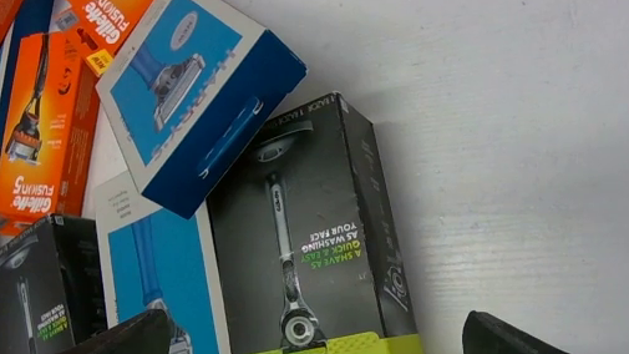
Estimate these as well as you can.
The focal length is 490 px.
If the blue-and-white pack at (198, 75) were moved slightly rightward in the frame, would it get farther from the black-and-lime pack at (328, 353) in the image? no
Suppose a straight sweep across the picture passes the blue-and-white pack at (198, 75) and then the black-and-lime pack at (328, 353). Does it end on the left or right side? right
